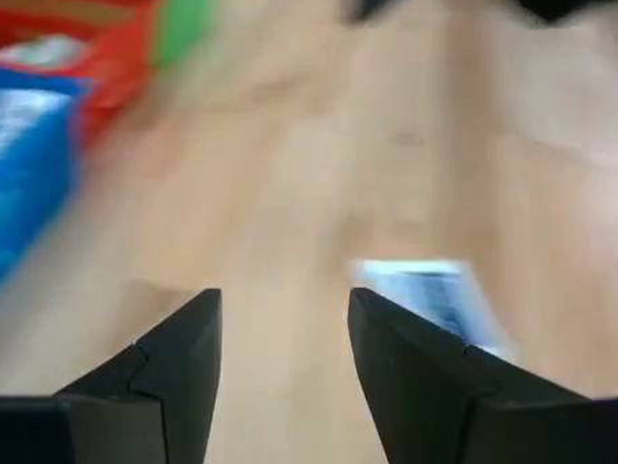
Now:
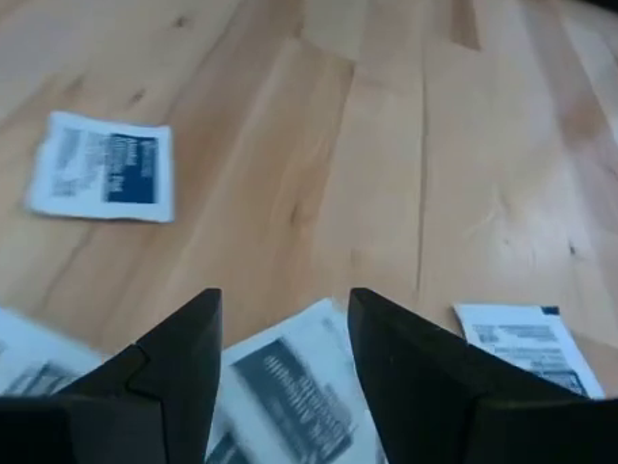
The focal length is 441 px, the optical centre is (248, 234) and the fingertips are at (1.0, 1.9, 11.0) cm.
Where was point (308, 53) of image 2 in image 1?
[528, 148]
